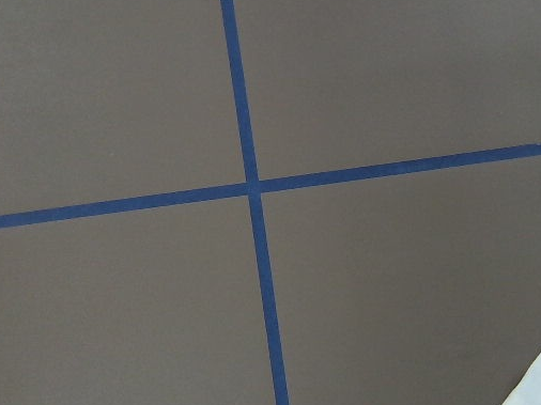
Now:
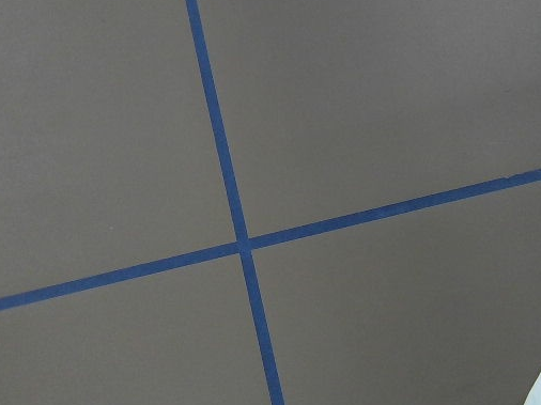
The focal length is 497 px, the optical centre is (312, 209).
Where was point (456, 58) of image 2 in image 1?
[502, 6]
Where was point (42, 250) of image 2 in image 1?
[37, 171]
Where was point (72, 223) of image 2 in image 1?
[70, 145]
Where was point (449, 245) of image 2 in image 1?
[469, 209]
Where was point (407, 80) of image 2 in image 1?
[447, 26]
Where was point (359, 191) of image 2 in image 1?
[381, 142]
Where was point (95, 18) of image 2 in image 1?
out of view
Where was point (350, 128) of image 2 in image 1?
[378, 73]
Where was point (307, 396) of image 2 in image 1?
[305, 348]
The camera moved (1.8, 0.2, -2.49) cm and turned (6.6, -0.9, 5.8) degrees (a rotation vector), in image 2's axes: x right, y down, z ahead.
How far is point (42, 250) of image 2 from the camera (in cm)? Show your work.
Same point in image 1: (37, 171)
Lens distortion: small
With the camera's turn undone = (37, 171) rotated by (-6.6, 0.9, -5.8) degrees = (47, 256)
Shift in y = 256 − 250 = 6 px, too small to triangulate
Depth by eye ≈ 41.7 cm
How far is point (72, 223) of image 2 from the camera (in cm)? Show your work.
Same point in image 1: (70, 145)
Lens distortion: small
With the camera's turn undone = (70, 145) rotated by (-6.6, 0.9, -5.8) degrees = (79, 227)
Shift in x = 79 − 72 = 7 px, too small to triangulate
Depth by eye ≈ 42.1 cm
